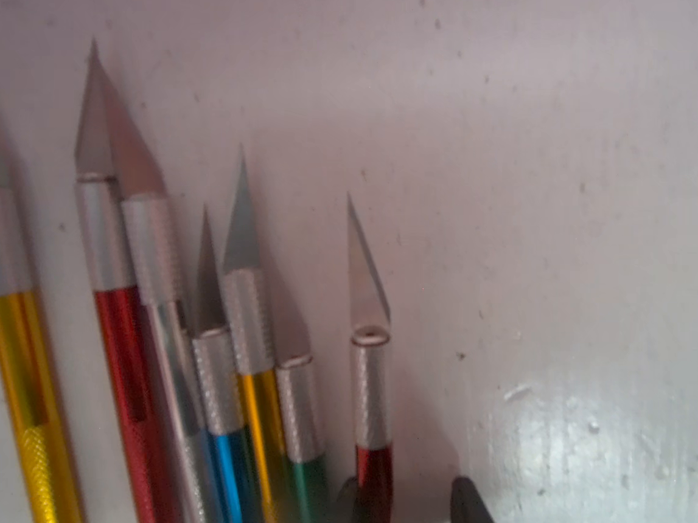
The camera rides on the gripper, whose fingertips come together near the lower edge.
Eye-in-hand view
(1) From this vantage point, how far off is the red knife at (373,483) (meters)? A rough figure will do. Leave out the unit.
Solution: 0.09
